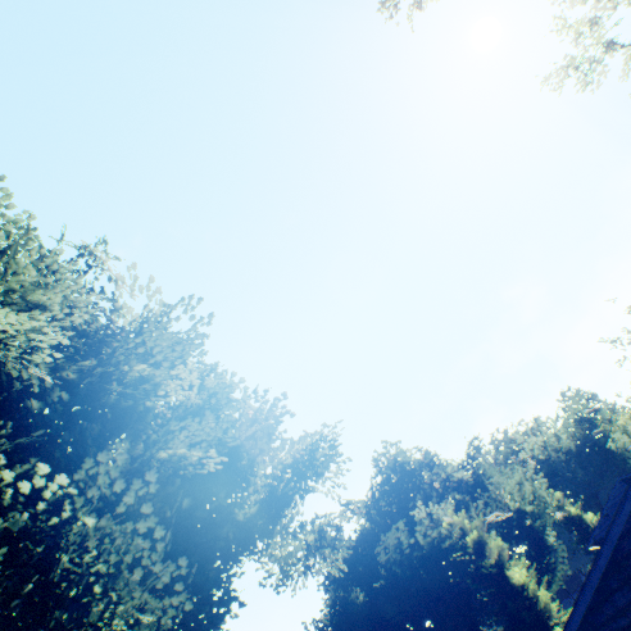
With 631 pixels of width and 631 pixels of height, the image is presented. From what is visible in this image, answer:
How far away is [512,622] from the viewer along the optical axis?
28.8 meters

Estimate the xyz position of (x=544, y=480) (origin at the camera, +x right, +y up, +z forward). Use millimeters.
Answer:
(23476, -17041, 40664)

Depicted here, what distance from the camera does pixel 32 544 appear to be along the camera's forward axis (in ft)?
48.1

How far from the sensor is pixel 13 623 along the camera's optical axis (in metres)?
13.8

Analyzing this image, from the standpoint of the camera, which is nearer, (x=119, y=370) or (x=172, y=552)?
(x=119, y=370)

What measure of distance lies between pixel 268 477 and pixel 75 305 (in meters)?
18.4

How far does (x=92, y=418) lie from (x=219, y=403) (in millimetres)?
10113

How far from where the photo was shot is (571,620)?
7.98m

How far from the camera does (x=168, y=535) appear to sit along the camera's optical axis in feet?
67.0

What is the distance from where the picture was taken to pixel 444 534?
4020 cm

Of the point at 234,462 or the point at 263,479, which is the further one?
the point at 263,479

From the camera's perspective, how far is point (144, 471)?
21.4m

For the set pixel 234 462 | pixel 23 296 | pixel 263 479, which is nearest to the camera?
pixel 23 296

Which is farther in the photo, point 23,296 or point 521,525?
point 521,525

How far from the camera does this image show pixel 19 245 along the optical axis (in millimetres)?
19783

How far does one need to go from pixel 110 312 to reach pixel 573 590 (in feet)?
280

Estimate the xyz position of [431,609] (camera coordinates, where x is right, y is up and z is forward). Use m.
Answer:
(10.59, -26.94, 35.47)

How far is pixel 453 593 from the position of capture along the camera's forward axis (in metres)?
35.7

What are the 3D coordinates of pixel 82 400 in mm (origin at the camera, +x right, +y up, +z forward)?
(-11555, -4330, 20288)

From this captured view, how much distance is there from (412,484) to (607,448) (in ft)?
163

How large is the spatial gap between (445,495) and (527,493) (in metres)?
10.4

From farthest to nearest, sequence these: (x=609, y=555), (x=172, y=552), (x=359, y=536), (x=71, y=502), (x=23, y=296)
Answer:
1. (x=359, y=536)
2. (x=172, y=552)
3. (x=23, y=296)
4. (x=71, y=502)
5. (x=609, y=555)

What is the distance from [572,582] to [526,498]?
159 feet
